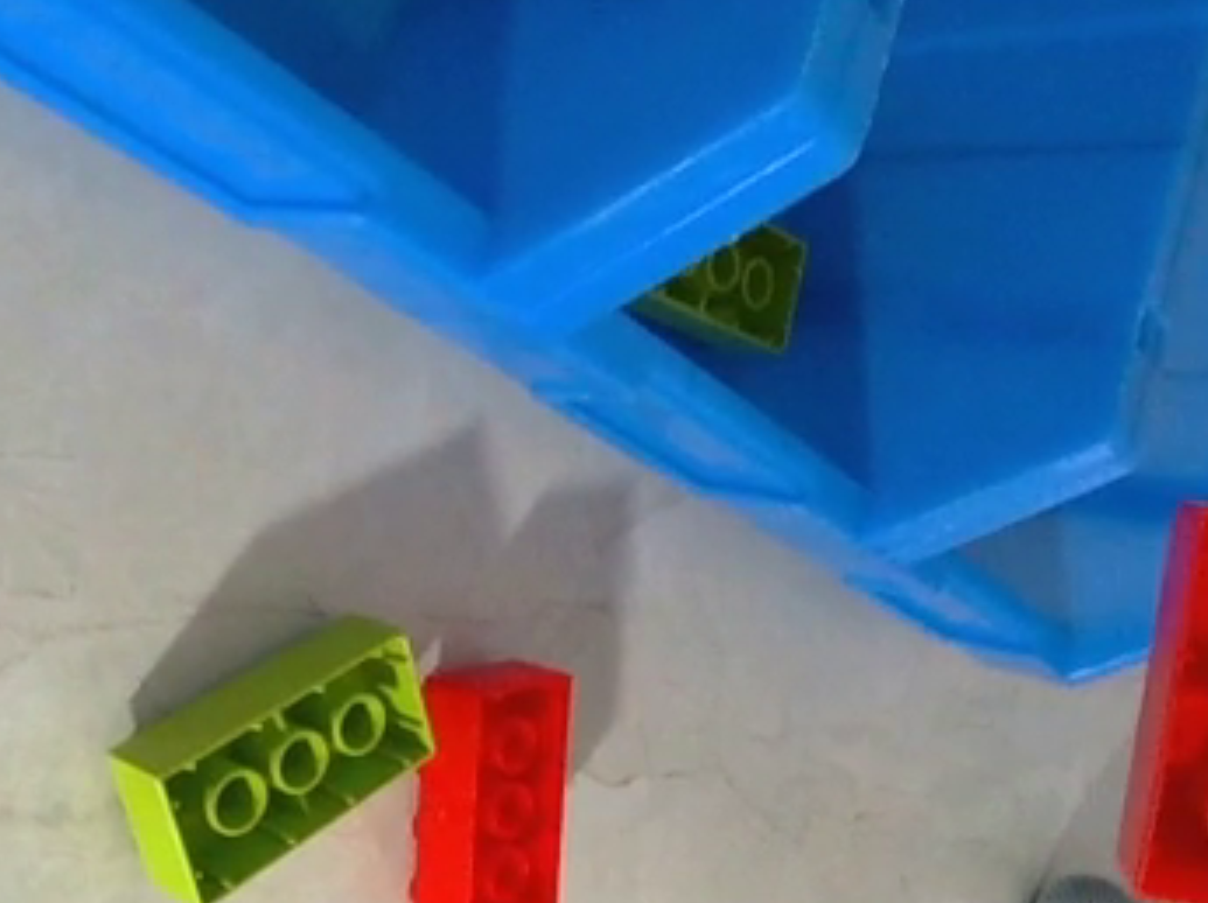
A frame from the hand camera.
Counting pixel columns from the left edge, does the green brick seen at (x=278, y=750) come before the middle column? yes
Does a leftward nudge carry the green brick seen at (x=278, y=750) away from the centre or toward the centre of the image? away from the centre
